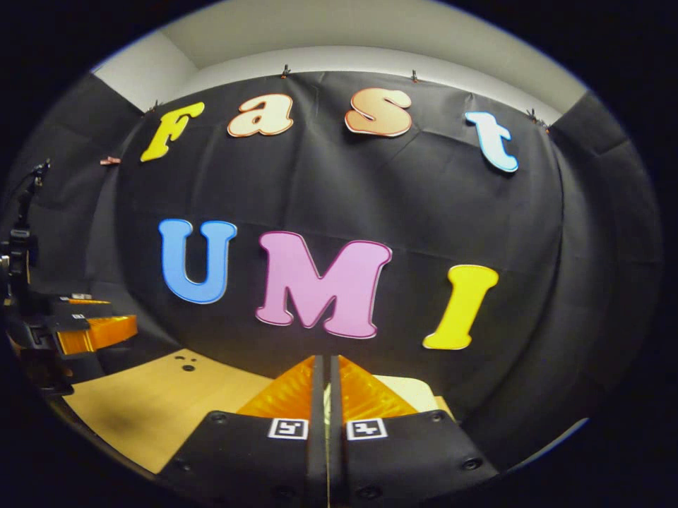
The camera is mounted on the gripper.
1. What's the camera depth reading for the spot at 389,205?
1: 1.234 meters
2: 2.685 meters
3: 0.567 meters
3: 0.567 meters
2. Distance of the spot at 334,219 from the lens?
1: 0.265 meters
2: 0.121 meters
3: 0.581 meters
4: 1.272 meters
3: 0.581 meters
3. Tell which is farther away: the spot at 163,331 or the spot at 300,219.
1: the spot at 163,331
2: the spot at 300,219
1: the spot at 163,331
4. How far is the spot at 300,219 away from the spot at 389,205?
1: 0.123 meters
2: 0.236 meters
2: 0.236 meters
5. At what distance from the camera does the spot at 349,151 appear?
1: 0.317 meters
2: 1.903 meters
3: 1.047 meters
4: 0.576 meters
4: 0.576 meters
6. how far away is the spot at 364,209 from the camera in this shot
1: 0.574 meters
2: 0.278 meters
1: 0.574 meters
